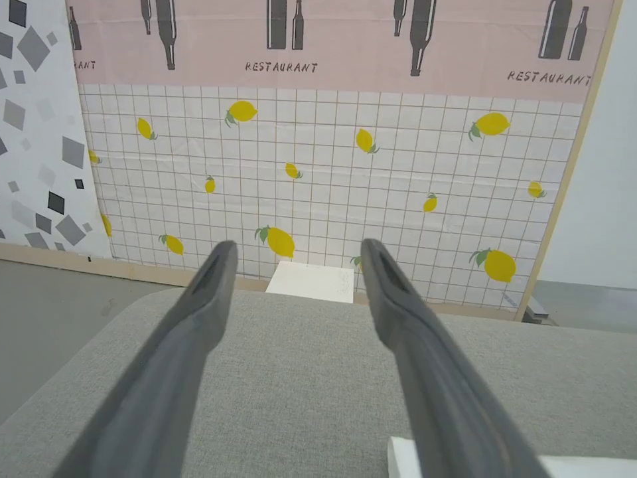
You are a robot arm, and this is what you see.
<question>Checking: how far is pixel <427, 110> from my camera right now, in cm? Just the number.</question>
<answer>77.6</answer>
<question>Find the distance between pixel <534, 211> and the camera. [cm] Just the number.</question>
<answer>84.4</answer>
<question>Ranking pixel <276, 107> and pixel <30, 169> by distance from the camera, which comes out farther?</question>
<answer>pixel <30, 169></answer>
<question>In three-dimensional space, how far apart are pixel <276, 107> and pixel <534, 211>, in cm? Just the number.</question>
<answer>68.8</answer>
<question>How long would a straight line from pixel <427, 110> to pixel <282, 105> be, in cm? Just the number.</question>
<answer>34.6</answer>
